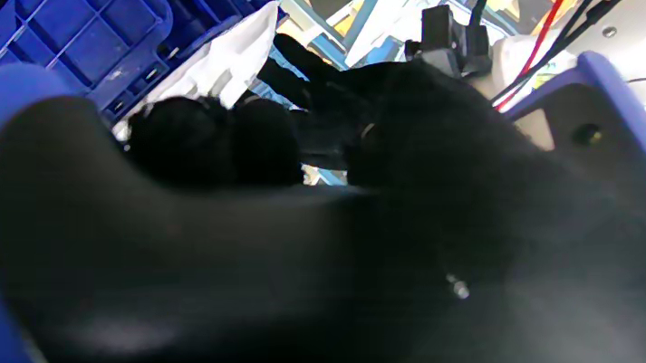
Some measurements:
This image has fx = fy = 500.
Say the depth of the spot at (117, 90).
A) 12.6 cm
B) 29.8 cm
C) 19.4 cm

B

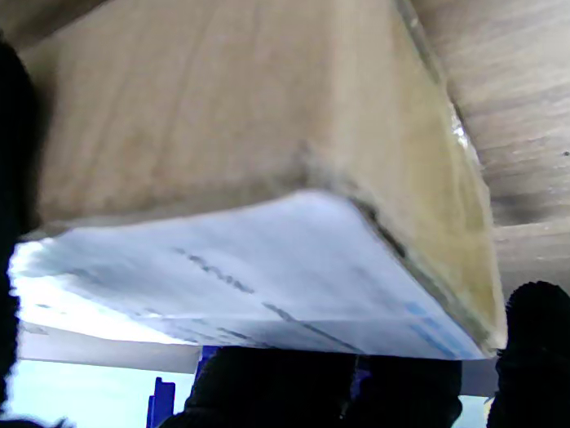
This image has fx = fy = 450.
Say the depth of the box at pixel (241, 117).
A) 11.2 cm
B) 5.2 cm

B

